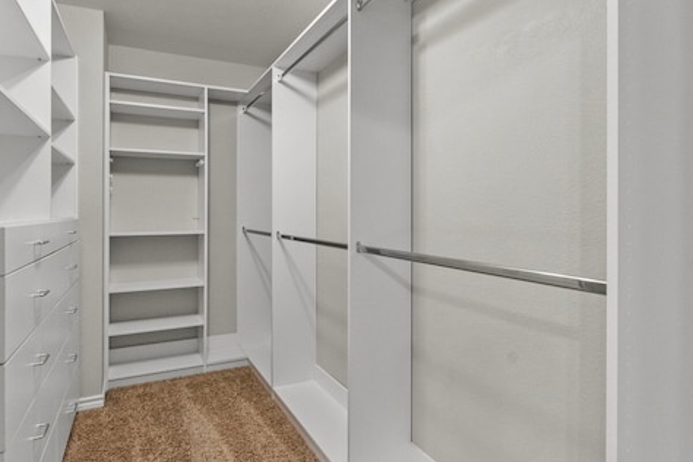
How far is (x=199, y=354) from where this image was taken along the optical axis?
3380 mm

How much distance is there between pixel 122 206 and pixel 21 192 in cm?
136

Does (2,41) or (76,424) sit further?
(76,424)

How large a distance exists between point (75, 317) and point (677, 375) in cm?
267

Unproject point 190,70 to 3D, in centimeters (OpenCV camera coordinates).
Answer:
(-127, -130, 336)

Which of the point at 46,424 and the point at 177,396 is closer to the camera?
the point at 46,424

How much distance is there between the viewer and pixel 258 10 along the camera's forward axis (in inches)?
103

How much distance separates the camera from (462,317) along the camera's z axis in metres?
1.60

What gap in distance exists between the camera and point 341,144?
97.6 inches

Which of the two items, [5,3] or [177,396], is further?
[177,396]

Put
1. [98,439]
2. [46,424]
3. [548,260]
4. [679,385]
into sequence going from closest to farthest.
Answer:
1. [679,385]
2. [548,260]
3. [46,424]
4. [98,439]

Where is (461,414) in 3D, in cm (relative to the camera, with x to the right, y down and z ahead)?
(42, 68, 163)

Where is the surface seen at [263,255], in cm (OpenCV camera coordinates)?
(-67, 19, 342)

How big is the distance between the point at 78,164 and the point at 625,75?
275 centimetres

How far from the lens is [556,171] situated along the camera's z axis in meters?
1.25

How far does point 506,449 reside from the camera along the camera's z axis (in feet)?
4.74

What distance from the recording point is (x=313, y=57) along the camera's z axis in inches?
95.2

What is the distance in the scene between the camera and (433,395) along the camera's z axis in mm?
1767

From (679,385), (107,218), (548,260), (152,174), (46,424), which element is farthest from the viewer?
(152,174)

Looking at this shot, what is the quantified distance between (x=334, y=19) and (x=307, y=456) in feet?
6.82

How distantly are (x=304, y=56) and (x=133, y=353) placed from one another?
2.52 m

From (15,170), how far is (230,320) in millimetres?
2115

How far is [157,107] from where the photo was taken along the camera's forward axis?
2960mm
